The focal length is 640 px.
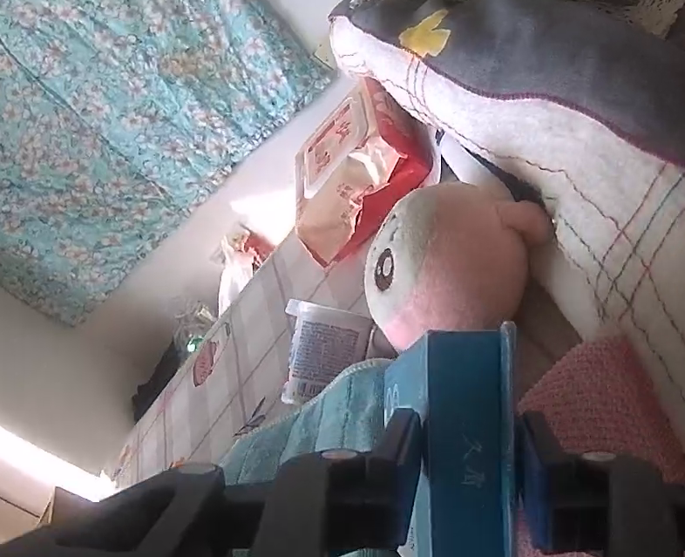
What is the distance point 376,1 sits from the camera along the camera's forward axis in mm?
497

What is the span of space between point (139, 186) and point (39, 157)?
34.0 centimetres

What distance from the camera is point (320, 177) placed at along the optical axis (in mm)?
522

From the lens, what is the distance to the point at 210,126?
188.2 centimetres

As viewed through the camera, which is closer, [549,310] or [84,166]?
[549,310]

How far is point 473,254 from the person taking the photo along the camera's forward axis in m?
0.286

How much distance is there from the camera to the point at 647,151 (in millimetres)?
208

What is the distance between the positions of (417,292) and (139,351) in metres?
2.039

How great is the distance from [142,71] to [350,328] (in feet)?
5.359

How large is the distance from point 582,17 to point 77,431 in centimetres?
187.5

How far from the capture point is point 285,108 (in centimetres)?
187.9

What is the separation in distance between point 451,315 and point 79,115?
1.804 meters

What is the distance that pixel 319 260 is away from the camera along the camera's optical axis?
51.0 centimetres

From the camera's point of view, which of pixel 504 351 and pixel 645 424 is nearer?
pixel 504 351

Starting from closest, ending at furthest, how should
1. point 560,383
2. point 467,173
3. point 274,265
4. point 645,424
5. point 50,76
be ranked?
1. point 645,424
2. point 560,383
3. point 467,173
4. point 274,265
5. point 50,76

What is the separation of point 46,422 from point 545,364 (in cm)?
178.9

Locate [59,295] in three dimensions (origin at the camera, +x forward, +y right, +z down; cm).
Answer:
(202.9, -94.7, 5.8)

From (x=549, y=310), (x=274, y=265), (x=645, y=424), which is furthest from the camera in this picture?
(x=274, y=265)

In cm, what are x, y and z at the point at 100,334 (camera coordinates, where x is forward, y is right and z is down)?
(212.2, -83.2, 18.7)

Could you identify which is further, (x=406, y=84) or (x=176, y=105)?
(x=176, y=105)

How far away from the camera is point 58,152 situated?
183.7cm

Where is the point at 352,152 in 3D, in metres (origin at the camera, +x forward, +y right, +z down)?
(0.490, 0.006, -0.095)

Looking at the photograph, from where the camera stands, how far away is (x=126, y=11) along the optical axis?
168.7 centimetres
